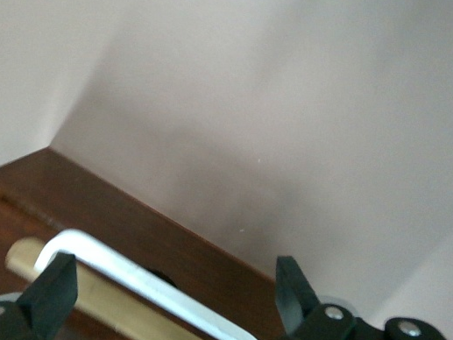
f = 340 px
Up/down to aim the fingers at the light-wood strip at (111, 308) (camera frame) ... Down.
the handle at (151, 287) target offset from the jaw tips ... Left 0.019m, down 0.032m, forward 0.047m.
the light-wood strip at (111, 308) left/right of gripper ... Left.
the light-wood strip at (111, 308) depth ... 0.220m.
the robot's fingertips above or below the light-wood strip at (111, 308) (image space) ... Above.
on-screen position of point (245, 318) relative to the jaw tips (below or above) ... Below.
